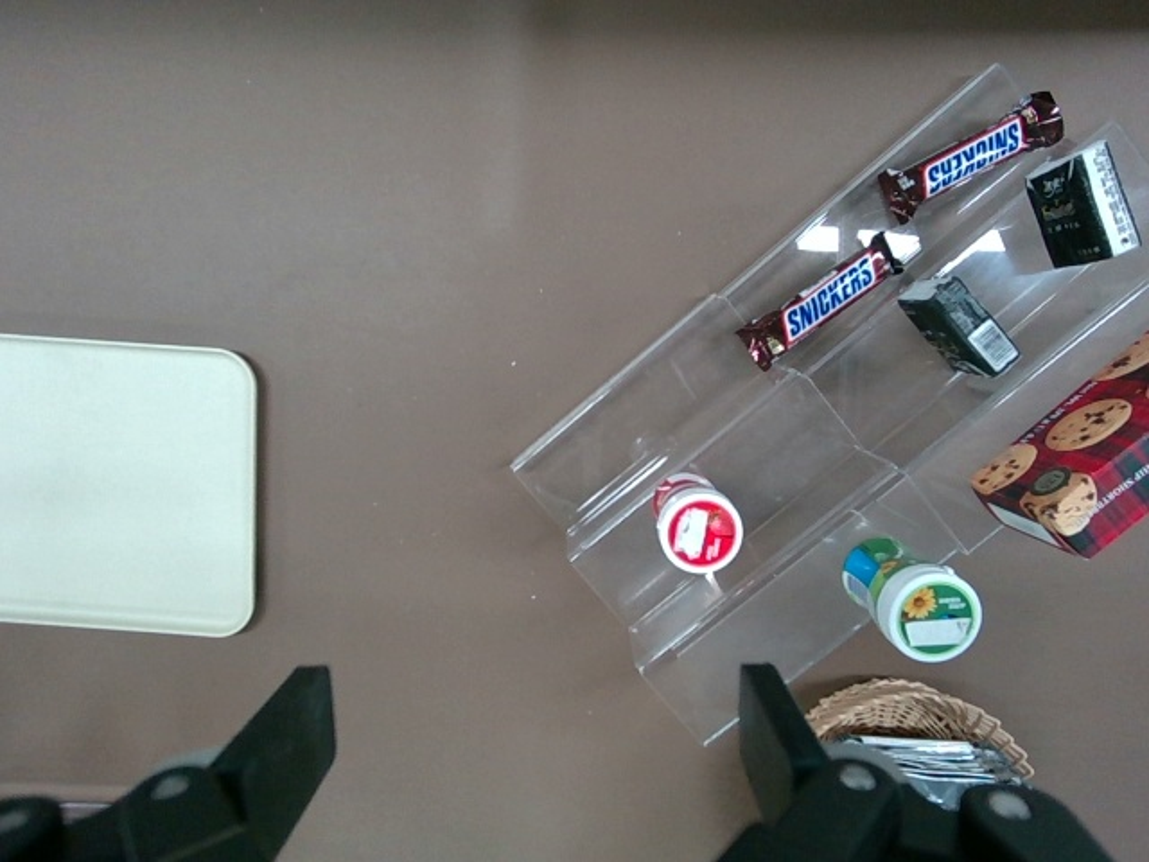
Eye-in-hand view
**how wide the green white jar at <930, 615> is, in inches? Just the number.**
1.8

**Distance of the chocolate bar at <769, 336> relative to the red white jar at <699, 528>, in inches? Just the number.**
7.3

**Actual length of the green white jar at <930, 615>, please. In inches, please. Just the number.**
3.1

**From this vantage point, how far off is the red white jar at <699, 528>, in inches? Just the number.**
16.2

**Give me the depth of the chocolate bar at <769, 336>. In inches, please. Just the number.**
20.8

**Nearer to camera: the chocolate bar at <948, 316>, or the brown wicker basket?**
chocolate bar

